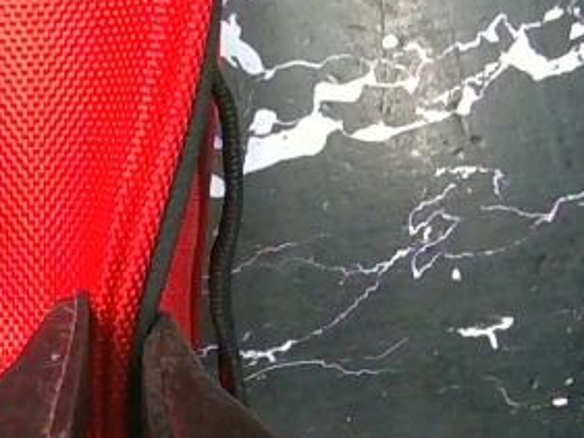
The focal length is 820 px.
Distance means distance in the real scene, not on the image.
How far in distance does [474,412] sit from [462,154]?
7.9 cm

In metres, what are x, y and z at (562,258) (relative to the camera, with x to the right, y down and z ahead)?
(0.079, 0.012, 0.262)

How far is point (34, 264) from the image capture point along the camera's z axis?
14.1 centimetres

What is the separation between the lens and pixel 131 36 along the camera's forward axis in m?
0.133

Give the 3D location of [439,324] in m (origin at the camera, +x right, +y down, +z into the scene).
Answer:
(0.043, 0.032, 0.260)

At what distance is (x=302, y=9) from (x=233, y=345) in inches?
4.06

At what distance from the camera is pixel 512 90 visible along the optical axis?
0.256 meters

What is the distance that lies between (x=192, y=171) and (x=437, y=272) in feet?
0.457

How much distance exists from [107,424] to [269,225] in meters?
0.129

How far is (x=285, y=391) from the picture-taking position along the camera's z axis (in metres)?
0.256

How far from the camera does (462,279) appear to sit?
0.259 meters

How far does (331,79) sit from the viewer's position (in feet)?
0.817

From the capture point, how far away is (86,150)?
0.450 ft

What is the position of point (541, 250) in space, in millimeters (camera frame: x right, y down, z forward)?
(72, 9, 261)

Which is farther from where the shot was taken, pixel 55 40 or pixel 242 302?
pixel 242 302

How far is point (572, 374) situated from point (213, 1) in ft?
0.606

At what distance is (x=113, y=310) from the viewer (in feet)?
0.429

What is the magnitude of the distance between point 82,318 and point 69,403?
3.8cm

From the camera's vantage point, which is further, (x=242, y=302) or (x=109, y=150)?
(x=242, y=302)

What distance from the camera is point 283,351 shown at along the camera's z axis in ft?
0.836
